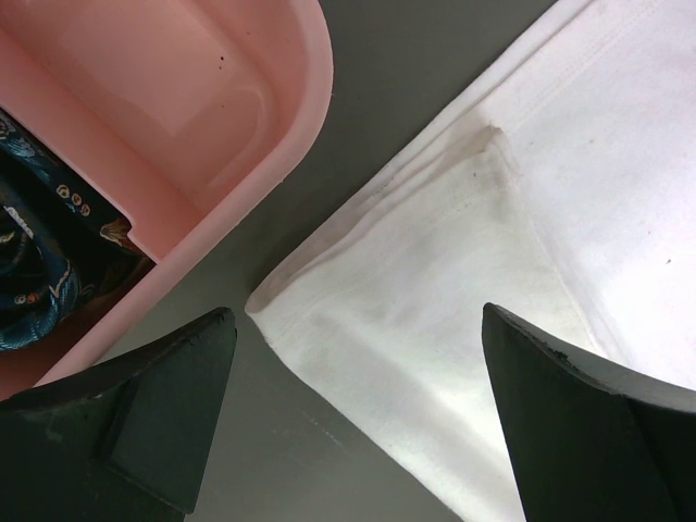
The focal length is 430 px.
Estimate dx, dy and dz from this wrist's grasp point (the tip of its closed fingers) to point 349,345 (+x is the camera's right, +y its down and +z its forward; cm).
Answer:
(-0.3, 1.7, 3.6)

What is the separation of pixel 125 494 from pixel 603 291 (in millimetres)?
211

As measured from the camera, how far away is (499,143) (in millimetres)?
174

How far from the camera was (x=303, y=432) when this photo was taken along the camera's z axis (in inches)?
7.72

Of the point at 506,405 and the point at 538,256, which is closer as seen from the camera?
the point at 506,405

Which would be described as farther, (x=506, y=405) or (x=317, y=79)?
(x=506, y=405)

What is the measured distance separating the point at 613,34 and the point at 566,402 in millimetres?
175

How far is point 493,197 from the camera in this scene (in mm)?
179

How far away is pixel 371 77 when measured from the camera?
170 mm

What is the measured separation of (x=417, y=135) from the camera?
179mm

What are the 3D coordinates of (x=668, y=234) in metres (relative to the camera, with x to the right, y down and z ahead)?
(0.155, -0.014, 0.207)

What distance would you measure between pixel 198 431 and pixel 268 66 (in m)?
0.13

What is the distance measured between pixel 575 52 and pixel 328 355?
0.555 ft

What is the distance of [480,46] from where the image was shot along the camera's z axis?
175 mm

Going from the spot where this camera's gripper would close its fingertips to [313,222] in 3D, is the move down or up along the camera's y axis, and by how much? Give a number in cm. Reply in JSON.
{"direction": "up", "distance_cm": 3.6}

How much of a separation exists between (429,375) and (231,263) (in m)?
0.10

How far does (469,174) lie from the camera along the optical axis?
0.17 m

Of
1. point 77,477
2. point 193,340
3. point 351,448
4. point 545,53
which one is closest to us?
point 77,477

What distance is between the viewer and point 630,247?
0.20 m

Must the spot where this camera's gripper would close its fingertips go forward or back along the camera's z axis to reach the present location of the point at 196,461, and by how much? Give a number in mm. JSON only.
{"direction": "back", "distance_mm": 35}

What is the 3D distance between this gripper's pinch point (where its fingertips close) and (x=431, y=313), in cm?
5.3

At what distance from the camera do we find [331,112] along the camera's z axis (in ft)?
0.56

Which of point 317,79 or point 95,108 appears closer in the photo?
point 317,79

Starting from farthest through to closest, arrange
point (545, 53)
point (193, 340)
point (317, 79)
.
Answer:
point (545, 53), point (193, 340), point (317, 79)

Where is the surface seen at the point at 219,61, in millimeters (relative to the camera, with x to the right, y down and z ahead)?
(-51, -76, 160)

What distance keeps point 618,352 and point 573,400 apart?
0.528 feet

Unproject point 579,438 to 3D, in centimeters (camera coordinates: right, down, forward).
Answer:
(4.4, 3.5, 8.2)
